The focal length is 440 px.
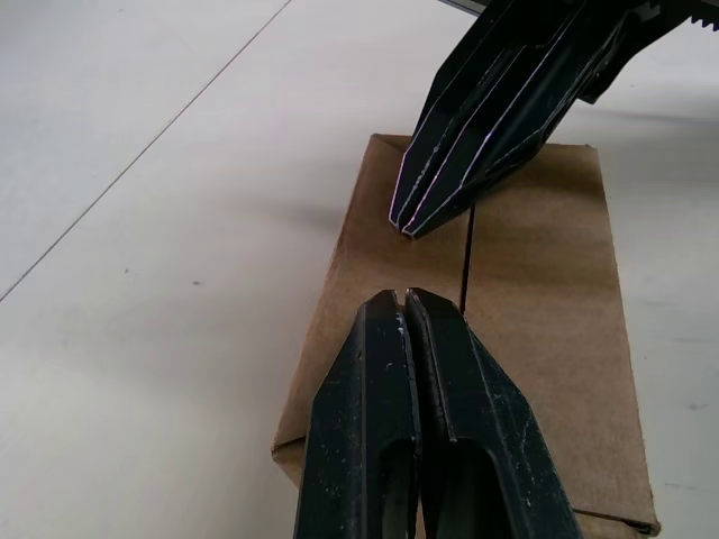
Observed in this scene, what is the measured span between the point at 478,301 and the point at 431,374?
0.154ft

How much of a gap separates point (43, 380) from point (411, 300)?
16.7 cm

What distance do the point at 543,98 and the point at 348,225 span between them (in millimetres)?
57

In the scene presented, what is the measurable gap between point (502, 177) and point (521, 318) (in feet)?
0.117

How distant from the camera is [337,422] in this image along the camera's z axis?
6.0 centimetres

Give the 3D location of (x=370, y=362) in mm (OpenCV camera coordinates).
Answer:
(2, 14, 67)

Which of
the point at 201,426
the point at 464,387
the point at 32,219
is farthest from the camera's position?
the point at 32,219

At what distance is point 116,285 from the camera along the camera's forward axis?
0.202 m

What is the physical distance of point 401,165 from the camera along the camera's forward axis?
4.71 inches

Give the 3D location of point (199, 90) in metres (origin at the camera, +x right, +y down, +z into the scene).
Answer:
(-0.108, -0.118, 0.295)

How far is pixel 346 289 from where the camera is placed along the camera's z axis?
11.0 centimetres

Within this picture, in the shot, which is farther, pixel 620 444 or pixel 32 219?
pixel 32 219

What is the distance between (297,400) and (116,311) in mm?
137

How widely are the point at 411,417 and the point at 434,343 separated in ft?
0.047

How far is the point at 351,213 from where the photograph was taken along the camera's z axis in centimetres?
12.3

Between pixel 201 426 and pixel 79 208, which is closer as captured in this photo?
pixel 201 426

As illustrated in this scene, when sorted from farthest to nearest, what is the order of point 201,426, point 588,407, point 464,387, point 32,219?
point 32,219 > point 201,426 > point 588,407 > point 464,387

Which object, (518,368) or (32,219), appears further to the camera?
(32,219)

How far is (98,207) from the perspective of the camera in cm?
23.4

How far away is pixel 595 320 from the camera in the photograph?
0.335ft

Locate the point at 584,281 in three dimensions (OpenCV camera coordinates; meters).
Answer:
(0.056, 0.004, 0.109)

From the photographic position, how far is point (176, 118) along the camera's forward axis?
27.8 cm

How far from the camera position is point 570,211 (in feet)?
0.393
